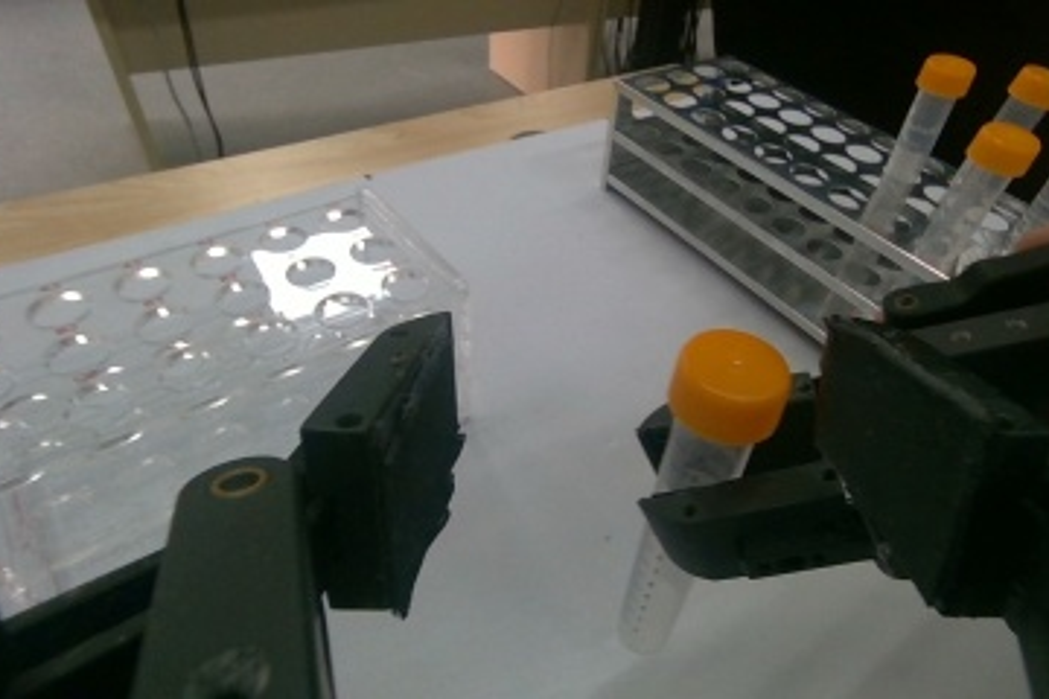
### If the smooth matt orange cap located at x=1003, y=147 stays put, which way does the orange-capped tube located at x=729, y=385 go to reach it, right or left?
right

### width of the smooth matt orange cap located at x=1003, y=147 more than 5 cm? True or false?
False

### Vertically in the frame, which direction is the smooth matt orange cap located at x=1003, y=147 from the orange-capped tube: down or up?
up

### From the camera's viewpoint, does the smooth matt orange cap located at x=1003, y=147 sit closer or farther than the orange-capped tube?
farther

